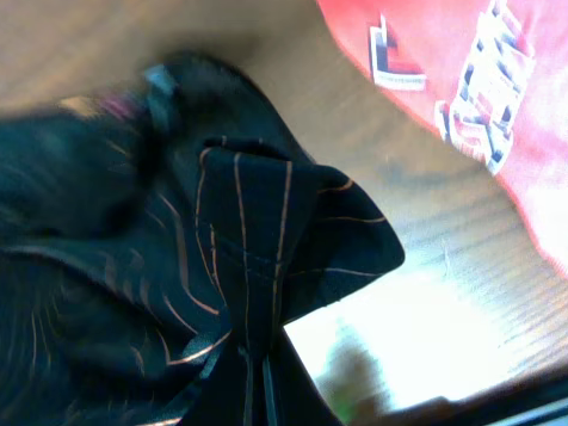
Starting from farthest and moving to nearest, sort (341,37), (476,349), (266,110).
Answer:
(476,349) → (266,110) → (341,37)

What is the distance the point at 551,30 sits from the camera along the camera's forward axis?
239 millimetres

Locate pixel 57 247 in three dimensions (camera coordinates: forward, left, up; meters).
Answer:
(0.316, 0.193, -0.030)

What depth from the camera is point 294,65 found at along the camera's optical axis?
0.881ft

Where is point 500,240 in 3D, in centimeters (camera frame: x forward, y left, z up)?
(28.5, -15.3, -1.9)

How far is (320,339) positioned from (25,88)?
1.017ft

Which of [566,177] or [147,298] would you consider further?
[147,298]

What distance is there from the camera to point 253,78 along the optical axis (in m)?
0.27

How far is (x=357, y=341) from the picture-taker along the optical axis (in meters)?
0.32

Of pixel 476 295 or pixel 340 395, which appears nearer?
pixel 476 295

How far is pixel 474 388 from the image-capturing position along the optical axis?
0.31 m

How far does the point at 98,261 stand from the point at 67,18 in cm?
19.0

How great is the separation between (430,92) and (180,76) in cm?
17.1

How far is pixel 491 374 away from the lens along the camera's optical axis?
0.31 meters

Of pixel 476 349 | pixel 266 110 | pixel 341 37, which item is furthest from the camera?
pixel 476 349

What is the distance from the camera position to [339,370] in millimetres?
323

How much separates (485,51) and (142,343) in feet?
1.07

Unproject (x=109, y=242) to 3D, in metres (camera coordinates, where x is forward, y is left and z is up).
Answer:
(0.313, 0.146, -0.025)

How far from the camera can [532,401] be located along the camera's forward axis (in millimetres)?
301

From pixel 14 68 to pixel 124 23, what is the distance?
10.0 centimetres

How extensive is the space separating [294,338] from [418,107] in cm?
19.8

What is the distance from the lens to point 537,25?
0.24 meters

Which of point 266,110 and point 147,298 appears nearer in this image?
point 266,110
